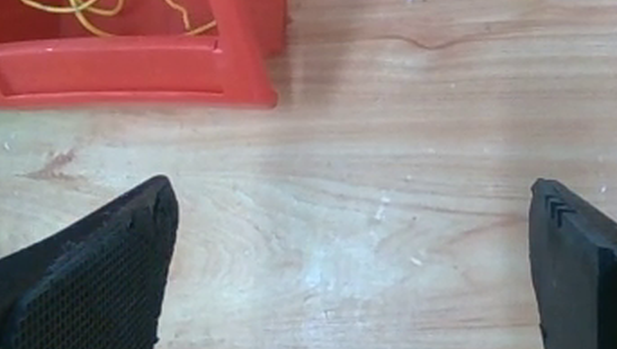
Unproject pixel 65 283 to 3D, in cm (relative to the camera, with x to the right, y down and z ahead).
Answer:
(-3.0, 1.3, 10.2)

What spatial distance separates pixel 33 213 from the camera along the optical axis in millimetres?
328

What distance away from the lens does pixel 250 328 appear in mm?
288

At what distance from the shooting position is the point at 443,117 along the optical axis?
0.269 metres

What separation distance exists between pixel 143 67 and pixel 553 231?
178 mm

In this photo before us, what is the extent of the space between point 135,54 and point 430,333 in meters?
0.137

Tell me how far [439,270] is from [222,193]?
0.286 feet

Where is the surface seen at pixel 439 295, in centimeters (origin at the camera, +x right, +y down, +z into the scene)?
(4.5, 4.1, 26.3)

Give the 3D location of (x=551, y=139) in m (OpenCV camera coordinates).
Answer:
(0.082, -0.012, 0.254)

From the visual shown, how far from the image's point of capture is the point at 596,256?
0.329 feet

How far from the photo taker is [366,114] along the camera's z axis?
279 millimetres

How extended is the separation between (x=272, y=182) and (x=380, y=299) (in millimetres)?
58

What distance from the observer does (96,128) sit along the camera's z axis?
0.321 m

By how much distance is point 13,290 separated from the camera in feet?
0.312

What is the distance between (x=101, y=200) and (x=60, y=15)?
0.080 metres

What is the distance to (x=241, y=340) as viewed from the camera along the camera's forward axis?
28.8 cm

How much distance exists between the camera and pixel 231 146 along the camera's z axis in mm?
298

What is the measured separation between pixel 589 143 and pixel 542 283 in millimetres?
129
